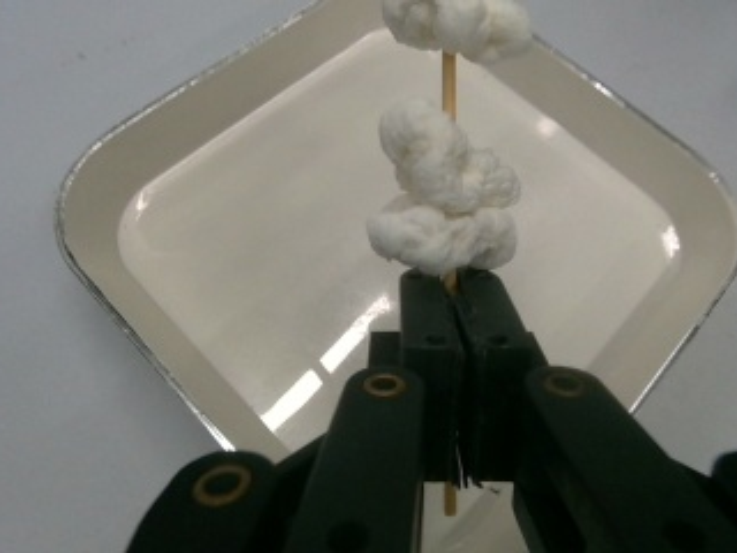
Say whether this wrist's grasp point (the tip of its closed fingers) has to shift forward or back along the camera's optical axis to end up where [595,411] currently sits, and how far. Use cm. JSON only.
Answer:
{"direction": "back", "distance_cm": 4.9}

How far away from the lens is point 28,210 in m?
0.15

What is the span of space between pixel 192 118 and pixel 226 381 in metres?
0.08

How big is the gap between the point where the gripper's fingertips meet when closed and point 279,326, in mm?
49

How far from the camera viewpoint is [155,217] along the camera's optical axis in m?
0.15

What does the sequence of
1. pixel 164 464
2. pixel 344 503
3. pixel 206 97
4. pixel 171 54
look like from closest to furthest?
pixel 344 503, pixel 164 464, pixel 206 97, pixel 171 54

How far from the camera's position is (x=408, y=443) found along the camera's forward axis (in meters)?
0.06

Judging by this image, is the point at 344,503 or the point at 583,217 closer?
the point at 344,503

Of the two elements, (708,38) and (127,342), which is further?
(708,38)

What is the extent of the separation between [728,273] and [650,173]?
0.04 metres

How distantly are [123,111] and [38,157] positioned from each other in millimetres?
29

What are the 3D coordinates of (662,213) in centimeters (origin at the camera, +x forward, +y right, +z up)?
(15.6, 9.5, 2.1)

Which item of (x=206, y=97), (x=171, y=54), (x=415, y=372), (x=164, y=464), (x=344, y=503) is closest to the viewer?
(x=344, y=503)

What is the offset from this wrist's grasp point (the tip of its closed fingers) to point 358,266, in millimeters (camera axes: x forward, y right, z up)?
(34, -18, 11)

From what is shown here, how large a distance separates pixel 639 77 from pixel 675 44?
0.086 feet

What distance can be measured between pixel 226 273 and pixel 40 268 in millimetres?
53

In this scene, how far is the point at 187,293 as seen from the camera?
0.14 meters

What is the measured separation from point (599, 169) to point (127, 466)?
0.16 m

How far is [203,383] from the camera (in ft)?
0.41

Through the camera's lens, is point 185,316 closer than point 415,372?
No

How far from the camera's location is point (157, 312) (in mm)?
138

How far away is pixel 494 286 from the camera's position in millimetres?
98

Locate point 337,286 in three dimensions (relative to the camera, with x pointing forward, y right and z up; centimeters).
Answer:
(14.4, -0.9, -0.3)

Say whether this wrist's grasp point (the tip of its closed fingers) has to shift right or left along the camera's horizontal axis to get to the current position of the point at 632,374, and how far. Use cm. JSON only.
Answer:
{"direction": "right", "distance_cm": 5.5}

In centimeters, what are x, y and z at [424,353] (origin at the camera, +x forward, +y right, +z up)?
(8.0, 0.9, -1.2)

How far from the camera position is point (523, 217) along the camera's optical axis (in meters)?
0.15

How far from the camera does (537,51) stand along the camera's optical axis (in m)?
0.16
